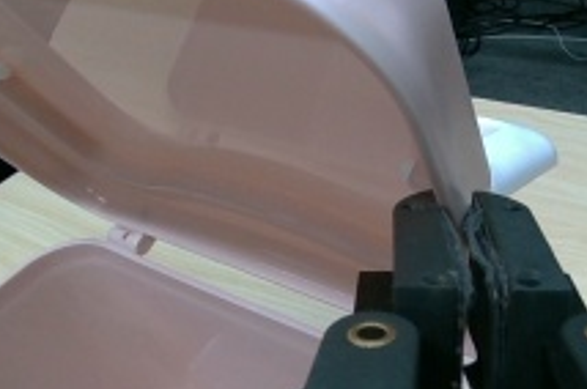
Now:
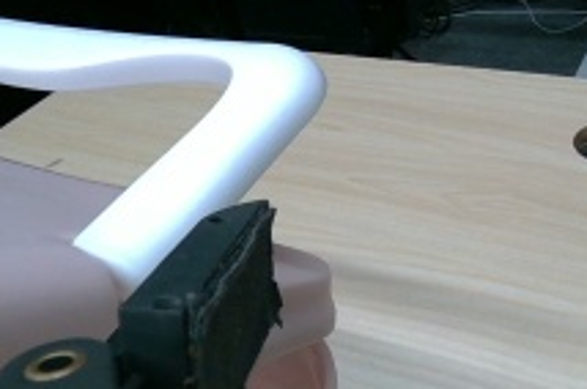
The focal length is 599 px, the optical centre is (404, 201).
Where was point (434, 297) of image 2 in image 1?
hidden
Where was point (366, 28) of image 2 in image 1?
hidden
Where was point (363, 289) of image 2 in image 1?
hidden
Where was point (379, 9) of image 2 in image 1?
hidden
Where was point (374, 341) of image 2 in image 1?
hidden
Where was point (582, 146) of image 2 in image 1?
out of view
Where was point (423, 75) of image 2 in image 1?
[485, 111]
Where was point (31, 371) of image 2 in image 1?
on the gripper
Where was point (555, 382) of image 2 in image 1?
out of view
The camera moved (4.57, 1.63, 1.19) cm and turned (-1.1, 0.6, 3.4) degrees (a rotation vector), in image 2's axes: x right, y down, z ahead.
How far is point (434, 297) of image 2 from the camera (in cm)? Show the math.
Same point in image 1: hidden, so can't triangulate
Depth ≈ 34.9 cm
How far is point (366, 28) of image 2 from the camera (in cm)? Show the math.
Same point in image 1: hidden, so can't triangulate
Depth ≈ 171.8 cm
